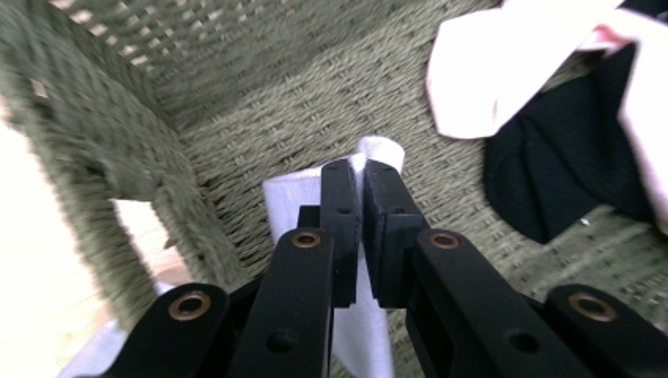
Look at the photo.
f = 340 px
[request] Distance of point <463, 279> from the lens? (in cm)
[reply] It's about 6.4 cm away.
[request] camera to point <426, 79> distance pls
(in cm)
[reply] It's about 20.1 cm away.
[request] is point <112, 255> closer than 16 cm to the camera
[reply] Yes
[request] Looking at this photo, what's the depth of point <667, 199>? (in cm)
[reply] That's 16.7 cm.
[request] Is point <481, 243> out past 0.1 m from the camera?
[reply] Yes
